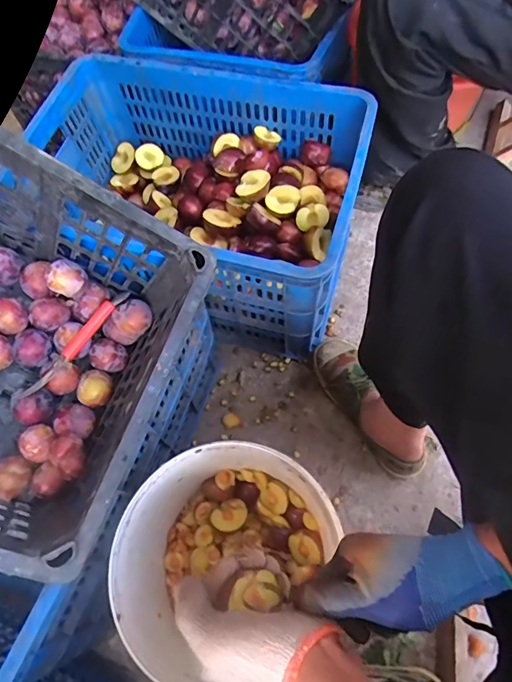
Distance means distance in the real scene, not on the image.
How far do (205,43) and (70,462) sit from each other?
78.0 cm

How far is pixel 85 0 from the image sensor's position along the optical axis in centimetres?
91.8

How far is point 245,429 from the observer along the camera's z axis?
31.99 inches

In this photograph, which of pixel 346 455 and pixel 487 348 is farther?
pixel 346 455

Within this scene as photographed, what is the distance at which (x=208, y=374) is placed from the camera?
32.22 inches

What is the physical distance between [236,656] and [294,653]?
4.1 centimetres

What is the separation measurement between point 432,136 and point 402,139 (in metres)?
0.054

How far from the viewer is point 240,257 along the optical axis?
587 millimetres

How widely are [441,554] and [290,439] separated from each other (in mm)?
465

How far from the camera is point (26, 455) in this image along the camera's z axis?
564mm

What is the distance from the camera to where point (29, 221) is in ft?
1.746

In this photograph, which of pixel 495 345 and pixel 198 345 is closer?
pixel 495 345

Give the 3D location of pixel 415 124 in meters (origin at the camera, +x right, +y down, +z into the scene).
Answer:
(0.267, -0.364, 0.748)

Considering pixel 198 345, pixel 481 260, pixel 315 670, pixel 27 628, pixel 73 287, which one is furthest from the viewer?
pixel 198 345

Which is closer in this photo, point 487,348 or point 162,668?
point 487,348

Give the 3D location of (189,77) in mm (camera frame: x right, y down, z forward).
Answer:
(-109, -434, 733)

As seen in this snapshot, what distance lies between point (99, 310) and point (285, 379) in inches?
14.80

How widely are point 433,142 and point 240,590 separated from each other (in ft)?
2.575

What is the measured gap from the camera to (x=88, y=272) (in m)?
0.604

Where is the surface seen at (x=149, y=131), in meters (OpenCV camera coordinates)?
(-0.209, -0.411, 0.872)

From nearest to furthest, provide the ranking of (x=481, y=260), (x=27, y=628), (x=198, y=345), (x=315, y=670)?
1. (x=315, y=670)
2. (x=481, y=260)
3. (x=27, y=628)
4. (x=198, y=345)

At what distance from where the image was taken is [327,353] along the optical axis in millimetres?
803

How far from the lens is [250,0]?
736mm
